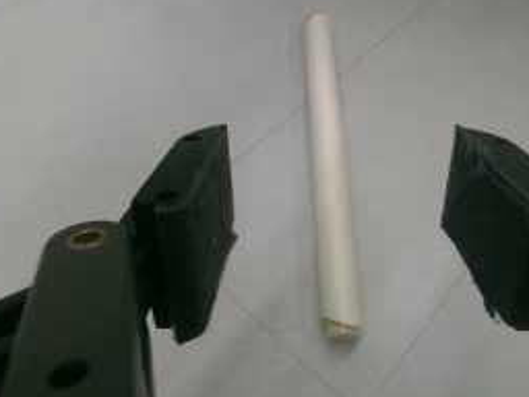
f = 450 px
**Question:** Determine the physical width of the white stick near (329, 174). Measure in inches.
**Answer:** 0.5 inches

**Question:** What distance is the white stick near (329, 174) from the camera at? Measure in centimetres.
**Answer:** 16.9 centimetres

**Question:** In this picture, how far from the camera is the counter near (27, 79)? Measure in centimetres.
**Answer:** 18.4 centimetres

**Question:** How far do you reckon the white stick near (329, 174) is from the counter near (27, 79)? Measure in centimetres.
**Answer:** 13.2 centimetres

